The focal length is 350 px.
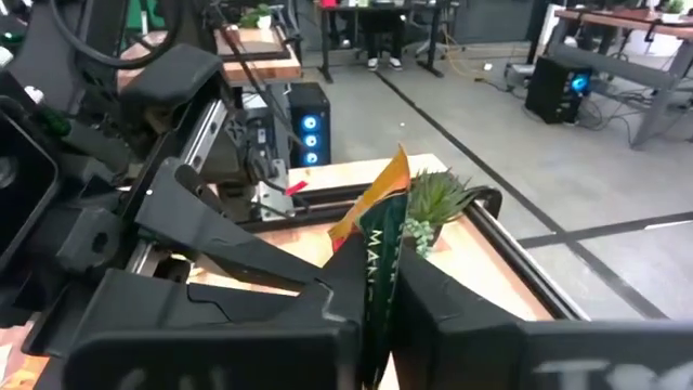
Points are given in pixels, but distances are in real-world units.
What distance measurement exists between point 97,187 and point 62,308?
43 mm

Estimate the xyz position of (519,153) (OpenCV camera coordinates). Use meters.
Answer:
(1.278, -0.296, 2.581)

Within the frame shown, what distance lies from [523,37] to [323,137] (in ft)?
11.71

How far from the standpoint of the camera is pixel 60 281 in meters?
0.12

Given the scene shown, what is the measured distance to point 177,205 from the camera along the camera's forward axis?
0.420 feet

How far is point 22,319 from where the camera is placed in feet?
0.38

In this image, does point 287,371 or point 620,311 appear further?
point 620,311

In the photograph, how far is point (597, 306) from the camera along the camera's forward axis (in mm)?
1421

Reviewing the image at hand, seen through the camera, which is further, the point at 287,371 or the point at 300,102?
the point at 300,102

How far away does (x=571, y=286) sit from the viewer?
151.1 centimetres

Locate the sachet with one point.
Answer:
(381,206)

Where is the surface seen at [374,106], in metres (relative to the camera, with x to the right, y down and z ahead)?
(0.279, -0.834, 3.393)

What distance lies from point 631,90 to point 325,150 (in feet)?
8.33

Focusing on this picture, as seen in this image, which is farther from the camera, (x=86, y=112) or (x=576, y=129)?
(x=576, y=129)

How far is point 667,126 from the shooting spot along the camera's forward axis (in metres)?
2.72

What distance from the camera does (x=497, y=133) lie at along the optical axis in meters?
2.86

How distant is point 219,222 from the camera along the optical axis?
132 millimetres

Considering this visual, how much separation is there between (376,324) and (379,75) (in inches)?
176.43
